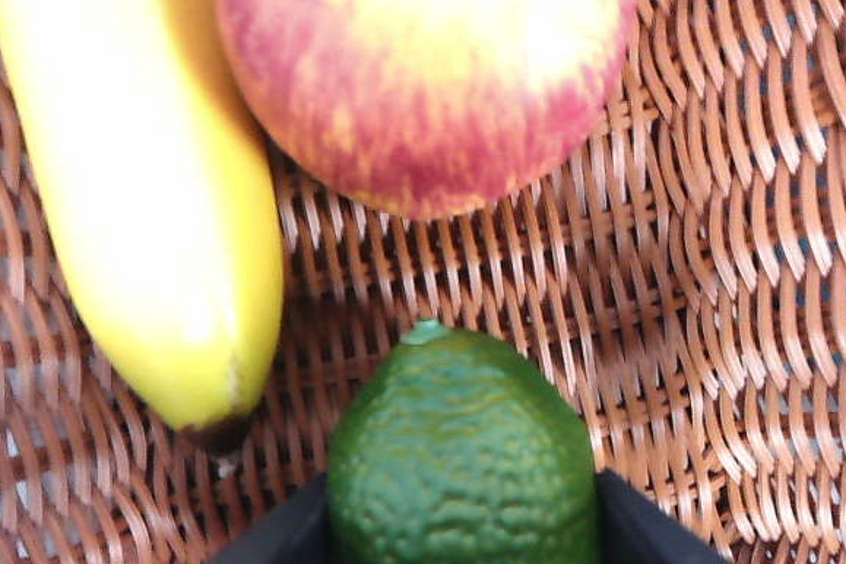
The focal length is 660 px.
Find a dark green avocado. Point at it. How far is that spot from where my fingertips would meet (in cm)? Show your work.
Where the fingertips would meet: at (473, 490), depth ≈ 12.3 cm
Dark green avocado: at (465, 522), depth ≈ 9.3 cm
Forward = object depth − fingertip depth = 9.3 − 12.3 = -3.0 cm
Right of the fingertips ≈ -0.1 cm
Down from the fingertips ≈ -0.3 cm
Straight-line distance = √(forward² + right² + down²) = √((-3.0)² + (-0.1)² + (-0.3)²) = 3.0 cm
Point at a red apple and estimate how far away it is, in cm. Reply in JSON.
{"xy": [430, 82], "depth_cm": 9.6}
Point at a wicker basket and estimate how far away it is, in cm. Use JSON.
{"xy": [750, 272], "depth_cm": 14.3}
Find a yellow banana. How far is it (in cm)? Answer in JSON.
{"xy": [152, 199], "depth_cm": 11.5}
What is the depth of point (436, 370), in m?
0.11
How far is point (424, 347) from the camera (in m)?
0.11
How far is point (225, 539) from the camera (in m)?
0.16
